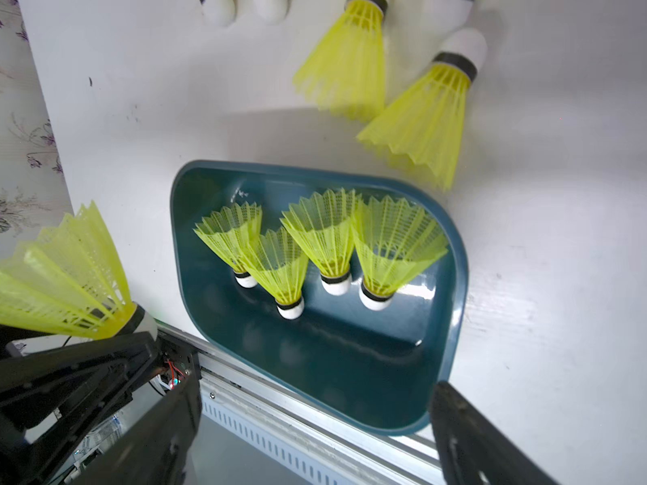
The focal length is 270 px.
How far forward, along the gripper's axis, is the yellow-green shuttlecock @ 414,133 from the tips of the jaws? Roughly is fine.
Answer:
9 cm
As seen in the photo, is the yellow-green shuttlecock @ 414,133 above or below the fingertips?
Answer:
Above
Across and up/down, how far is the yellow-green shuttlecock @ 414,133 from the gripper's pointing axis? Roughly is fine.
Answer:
Right by 6 cm, up by 7 cm
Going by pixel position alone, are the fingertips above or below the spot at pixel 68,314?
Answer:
Below
